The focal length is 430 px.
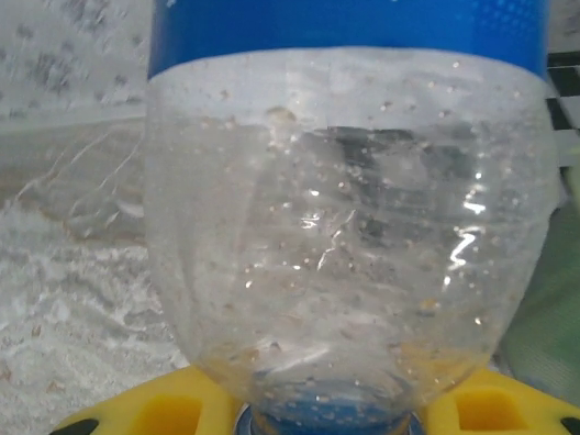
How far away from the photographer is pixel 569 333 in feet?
0.793

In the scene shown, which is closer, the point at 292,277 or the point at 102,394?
the point at 292,277

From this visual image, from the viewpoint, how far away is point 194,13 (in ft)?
0.218

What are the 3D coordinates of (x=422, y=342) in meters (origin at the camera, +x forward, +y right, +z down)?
(0.061, 0.019, 0.018)

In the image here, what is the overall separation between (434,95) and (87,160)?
416 millimetres

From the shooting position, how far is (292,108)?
63 mm

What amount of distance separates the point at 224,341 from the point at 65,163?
412 millimetres

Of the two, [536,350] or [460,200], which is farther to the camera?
[536,350]

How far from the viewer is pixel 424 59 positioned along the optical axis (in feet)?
0.197

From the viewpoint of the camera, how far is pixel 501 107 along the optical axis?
0.064 meters

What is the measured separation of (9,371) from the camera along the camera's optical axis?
33.1 cm

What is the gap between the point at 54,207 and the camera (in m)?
0.395

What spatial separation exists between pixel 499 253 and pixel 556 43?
575mm

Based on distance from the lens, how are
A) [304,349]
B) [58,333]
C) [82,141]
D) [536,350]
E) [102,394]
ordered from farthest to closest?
[82,141] > [58,333] > [102,394] > [536,350] > [304,349]

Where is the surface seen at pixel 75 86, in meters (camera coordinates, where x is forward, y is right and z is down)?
(0.442, -0.214, -0.131)

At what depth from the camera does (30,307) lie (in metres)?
0.353

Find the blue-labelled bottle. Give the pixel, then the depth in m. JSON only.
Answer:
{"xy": [342, 225], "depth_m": 0.061}
